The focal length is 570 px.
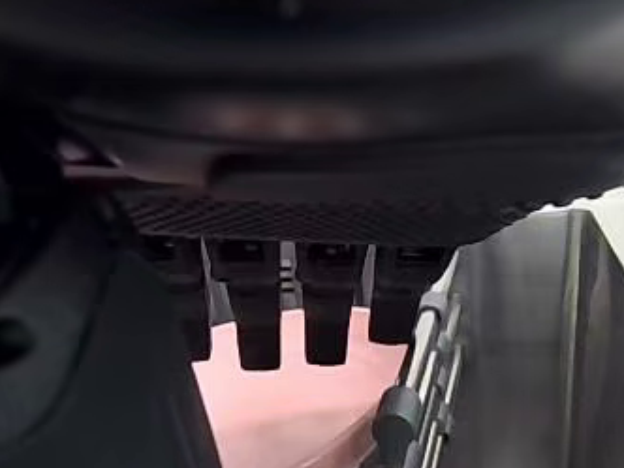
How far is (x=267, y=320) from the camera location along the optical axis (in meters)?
0.158

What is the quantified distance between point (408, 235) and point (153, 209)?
42mm

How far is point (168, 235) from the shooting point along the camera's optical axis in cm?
9.7

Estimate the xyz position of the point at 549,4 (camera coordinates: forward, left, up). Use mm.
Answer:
(50, -20, 19)

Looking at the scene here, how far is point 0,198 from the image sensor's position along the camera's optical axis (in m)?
0.054

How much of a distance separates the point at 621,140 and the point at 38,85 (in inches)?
2.26

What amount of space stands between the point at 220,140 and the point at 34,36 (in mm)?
19

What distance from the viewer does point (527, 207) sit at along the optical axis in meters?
0.078

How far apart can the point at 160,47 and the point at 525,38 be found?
32mm

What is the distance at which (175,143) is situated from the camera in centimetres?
6.0

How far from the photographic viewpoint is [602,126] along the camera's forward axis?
5.9 cm

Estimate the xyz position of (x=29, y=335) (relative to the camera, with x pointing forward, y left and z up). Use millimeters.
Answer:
(50, 25, -9)

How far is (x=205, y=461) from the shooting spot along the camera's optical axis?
0.075 m

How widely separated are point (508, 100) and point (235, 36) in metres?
0.026

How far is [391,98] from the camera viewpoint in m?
0.057

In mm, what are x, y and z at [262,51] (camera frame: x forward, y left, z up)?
(52, 4, 16)

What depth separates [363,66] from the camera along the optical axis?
0.177 feet

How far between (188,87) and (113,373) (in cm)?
3.0
